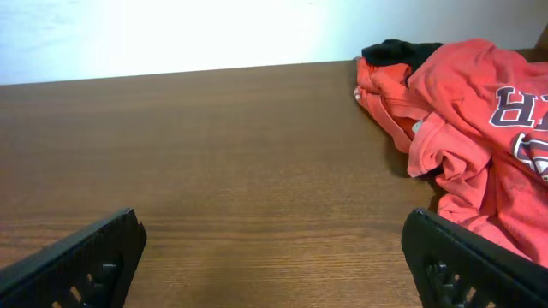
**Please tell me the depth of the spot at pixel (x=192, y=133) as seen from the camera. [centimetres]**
41.5 cm

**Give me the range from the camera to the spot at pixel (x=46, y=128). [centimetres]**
45.2 cm

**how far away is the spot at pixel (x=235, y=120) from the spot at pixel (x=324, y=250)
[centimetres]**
25.2 cm

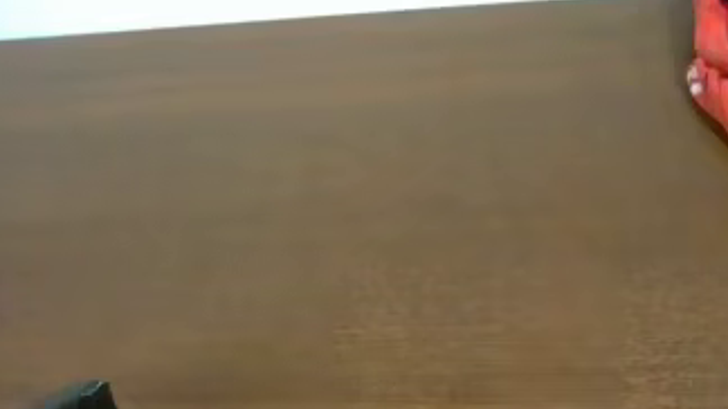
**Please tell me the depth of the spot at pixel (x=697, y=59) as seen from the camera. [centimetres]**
44.1 cm

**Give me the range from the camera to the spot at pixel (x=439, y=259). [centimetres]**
35.1 cm

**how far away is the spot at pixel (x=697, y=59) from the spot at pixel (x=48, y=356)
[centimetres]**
39.7 cm

